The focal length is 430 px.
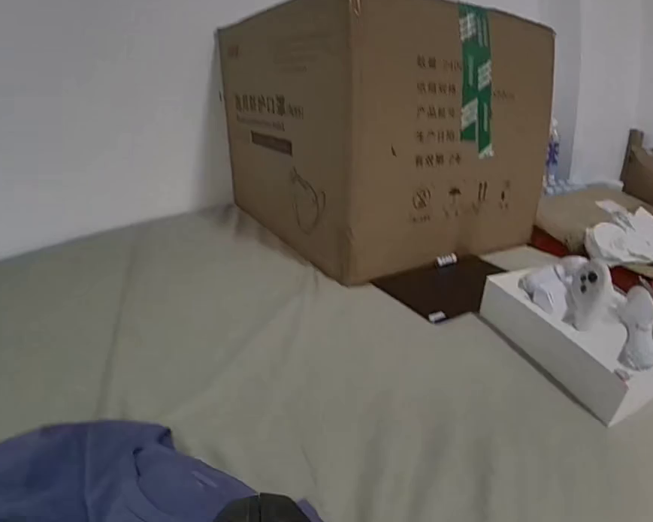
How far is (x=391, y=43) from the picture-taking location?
23.92 inches

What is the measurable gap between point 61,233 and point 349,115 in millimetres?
807

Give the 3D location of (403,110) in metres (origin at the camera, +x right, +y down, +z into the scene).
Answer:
(0.126, -0.241, 0.660)

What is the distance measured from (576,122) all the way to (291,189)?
5.088 ft

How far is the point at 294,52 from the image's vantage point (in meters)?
0.721

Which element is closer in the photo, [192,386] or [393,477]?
[393,477]

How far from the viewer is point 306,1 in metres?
0.642

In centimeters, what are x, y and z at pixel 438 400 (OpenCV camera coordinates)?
(13.6, 15.9, 47.6)

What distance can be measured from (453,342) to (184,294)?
439mm

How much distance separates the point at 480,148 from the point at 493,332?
355mm

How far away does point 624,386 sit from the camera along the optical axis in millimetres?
414

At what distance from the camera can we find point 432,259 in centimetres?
81.3

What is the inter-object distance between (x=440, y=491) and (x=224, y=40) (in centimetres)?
107.5

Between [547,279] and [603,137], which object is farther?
[603,137]

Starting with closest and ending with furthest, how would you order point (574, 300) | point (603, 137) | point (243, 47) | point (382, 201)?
point (574, 300) < point (382, 201) < point (243, 47) < point (603, 137)

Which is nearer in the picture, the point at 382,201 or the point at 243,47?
the point at 382,201

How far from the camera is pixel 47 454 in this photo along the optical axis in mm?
337

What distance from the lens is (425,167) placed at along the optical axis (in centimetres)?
72.3

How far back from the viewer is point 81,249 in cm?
89.9

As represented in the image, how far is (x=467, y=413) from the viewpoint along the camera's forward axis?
0.456 meters

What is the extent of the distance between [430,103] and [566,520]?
616mm

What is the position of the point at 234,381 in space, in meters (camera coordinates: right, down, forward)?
(-0.111, 0.146, 0.493)

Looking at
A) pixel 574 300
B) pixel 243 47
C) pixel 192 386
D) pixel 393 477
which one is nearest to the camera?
pixel 393 477
